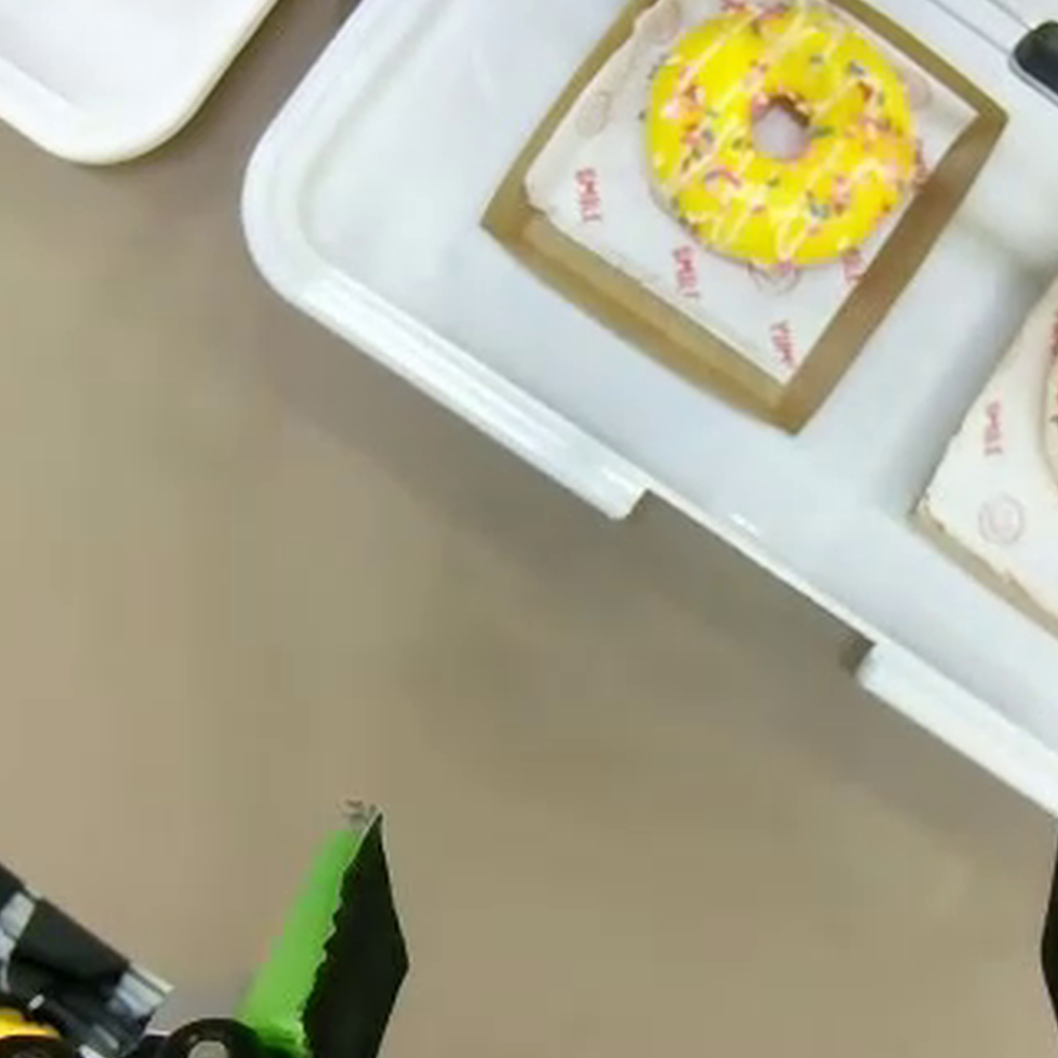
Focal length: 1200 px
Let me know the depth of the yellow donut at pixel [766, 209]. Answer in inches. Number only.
15.5
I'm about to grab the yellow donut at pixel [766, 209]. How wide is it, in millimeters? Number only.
94
